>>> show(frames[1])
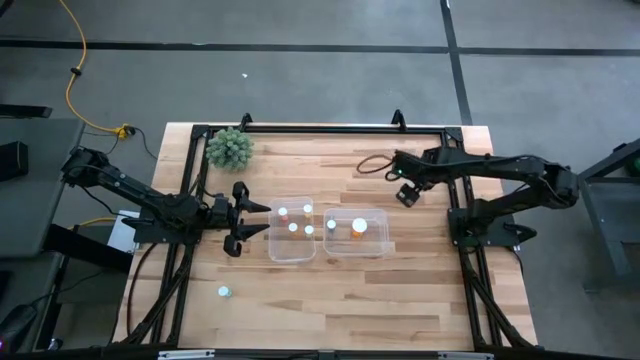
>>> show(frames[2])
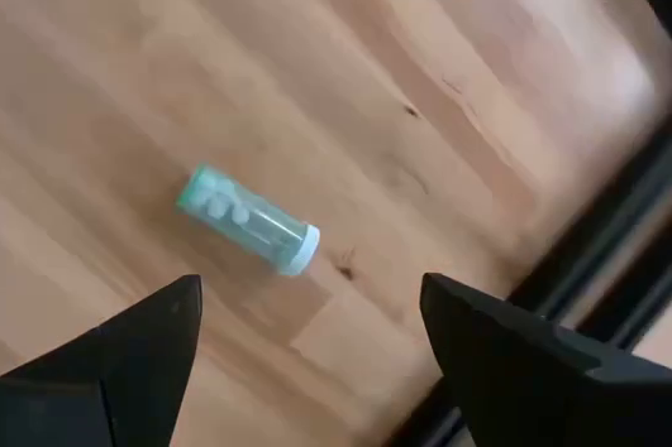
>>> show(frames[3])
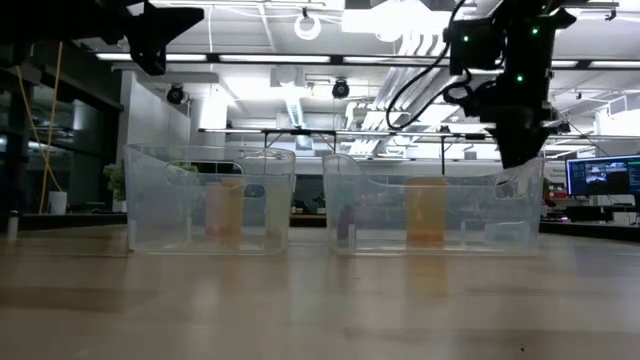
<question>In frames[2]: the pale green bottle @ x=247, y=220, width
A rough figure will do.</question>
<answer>2 cm.</answer>
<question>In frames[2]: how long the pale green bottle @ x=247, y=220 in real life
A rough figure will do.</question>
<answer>6 cm.</answer>
